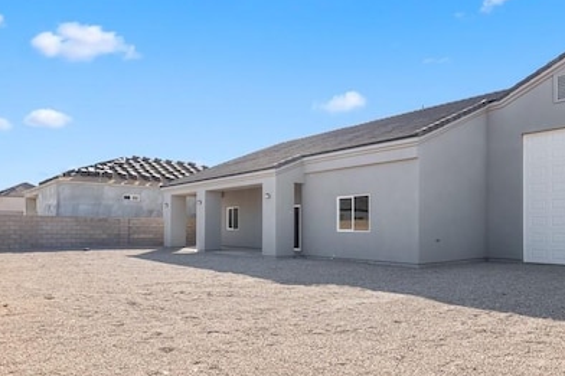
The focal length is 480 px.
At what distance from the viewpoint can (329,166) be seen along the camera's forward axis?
54.0 ft

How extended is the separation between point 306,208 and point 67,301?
33.3 ft

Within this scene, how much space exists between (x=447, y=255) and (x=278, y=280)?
5677 millimetres

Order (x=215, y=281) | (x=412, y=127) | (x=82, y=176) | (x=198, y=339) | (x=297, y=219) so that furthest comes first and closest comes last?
(x=82, y=176), (x=297, y=219), (x=412, y=127), (x=215, y=281), (x=198, y=339)

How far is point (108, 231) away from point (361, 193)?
15.6 meters

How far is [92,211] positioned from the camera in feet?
90.8

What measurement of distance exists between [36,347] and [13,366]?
2.34ft

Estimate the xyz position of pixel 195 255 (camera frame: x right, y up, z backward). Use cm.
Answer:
(-345, -274, -1935)

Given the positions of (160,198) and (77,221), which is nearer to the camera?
(77,221)

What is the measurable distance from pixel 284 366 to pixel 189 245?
72.6 feet

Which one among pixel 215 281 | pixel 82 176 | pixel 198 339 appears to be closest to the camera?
pixel 198 339

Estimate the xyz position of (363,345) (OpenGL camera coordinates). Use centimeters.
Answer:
(92, -177, -523)

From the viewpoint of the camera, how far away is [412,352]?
16.0 ft

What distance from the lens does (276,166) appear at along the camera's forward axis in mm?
17198

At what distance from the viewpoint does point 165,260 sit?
1766cm

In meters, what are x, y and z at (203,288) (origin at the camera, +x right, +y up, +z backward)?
(-1.61, -2.10, -9.94)

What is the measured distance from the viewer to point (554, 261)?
13.1m

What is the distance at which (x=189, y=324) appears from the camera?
649cm

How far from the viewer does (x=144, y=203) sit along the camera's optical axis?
29402 mm

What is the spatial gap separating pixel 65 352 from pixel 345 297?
15.7 feet

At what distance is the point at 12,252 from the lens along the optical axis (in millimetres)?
20911

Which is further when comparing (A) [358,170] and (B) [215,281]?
(A) [358,170]

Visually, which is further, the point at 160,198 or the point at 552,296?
the point at 160,198
